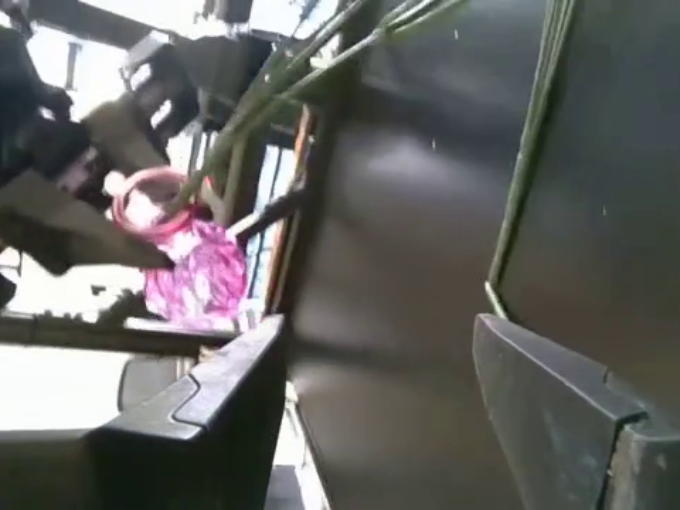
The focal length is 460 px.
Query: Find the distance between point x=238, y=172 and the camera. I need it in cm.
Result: The z-distance from the camera to point x=238, y=172 is 91.5 cm.
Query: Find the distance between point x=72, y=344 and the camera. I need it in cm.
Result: The z-distance from the camera to point x=72, y=344 is 55.8 cm.
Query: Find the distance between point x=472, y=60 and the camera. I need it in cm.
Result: The z-distance from the camera to point x=472, y=60 is 32.2 cm.
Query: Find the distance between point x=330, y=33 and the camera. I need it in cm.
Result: The z-distance from the camera to point x=330, y=33 is 55.1 cm.
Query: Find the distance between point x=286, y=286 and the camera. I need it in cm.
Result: The z-distance from the camera to point x=286, y=286 is 63.7 cm.
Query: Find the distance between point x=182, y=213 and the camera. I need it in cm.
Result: The z-distance from the camera to point x=182, y=213 is 21.8 cm.
